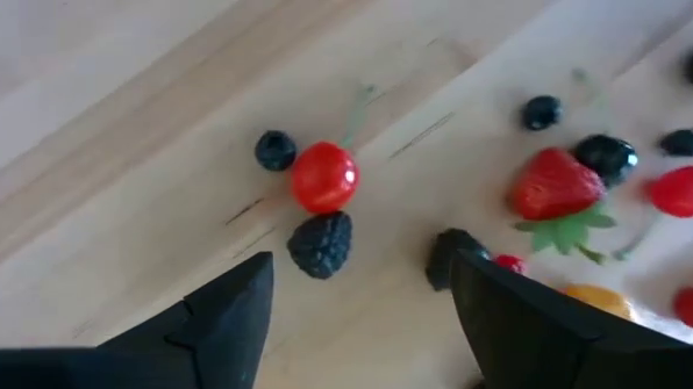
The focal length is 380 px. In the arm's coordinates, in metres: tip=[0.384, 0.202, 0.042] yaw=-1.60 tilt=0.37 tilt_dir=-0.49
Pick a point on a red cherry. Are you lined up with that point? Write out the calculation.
Red cherry: at (322, 175)
Spot straight below the gripper: (348, 254)
Gap right in the picture ≈ -0.010 m
Gap up in the picture ≈ 0.029 m
Picture right, in the arm's axes = (cos(yaw), sin(yaw)) = (cos(-1.60), sin(-1.60)) = (-0.029, -1.000)
Picture up, in the arm's axes = (-sin(yaw), cos(yaw)) = (1.000, -0.029)
Move = gap right × picture right + gap up × picture up = -0.010 × (-0.029, -1.000) + 0.029 × (1.000, -0.029) = (0.029, 0.009) m
Goal = tip + move = (0.384, 0.202) + (0.029, 0.009) = (0.413, 0.211) m
Length of the move = √(0.029² + 0.009²) = 0.030 m
Lined up (within 0.02 m)? 0.030 ≥ 0.02, so no
